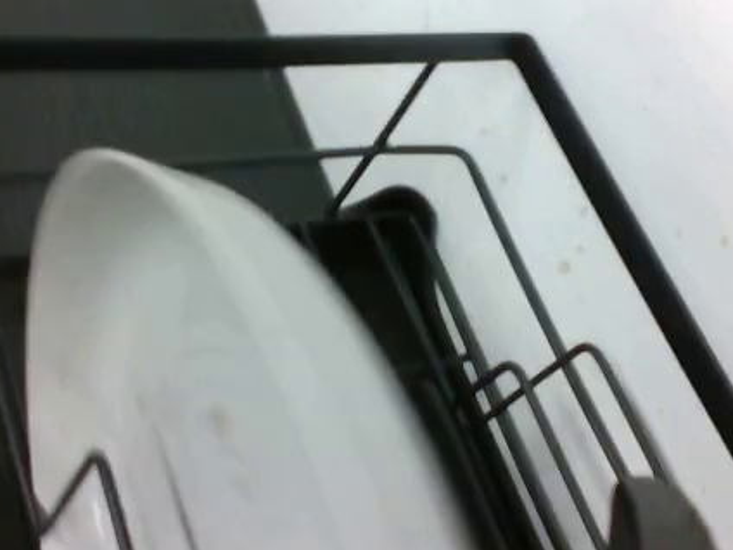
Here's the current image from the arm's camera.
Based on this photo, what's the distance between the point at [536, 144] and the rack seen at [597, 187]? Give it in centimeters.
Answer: 3.9 centimeters
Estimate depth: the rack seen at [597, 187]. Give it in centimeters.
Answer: 33.6 centimeters
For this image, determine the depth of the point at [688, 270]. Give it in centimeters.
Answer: 31.2 centimeters
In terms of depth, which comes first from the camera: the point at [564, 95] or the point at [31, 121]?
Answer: the point at [564, 95]
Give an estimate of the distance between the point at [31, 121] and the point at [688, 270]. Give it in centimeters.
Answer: 24.2 centimeters
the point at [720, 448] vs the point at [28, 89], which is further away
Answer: the point at [28, 89]
